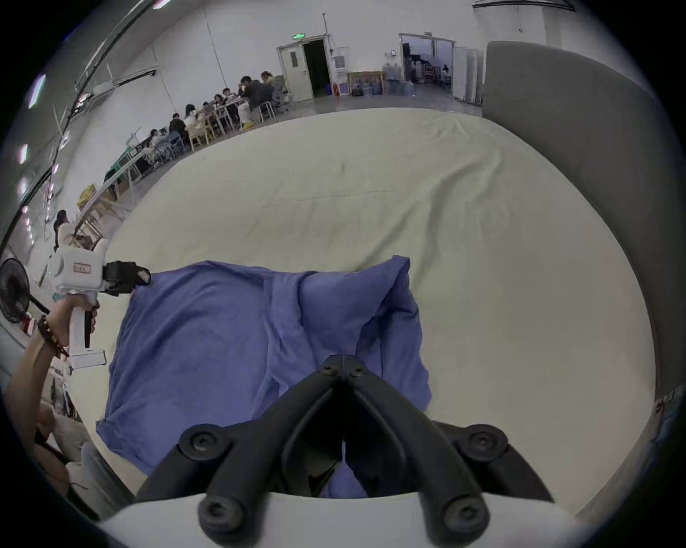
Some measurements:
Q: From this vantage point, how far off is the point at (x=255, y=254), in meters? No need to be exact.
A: 0.28 m.
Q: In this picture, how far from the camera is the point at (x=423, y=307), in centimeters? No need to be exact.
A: 21 cm.
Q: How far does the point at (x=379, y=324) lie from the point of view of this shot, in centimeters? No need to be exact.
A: 15 cm.
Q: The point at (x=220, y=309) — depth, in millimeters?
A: 188 mm.
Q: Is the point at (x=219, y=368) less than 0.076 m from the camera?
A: Nope.
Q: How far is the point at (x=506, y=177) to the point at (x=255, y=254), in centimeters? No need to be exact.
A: 55 cm.
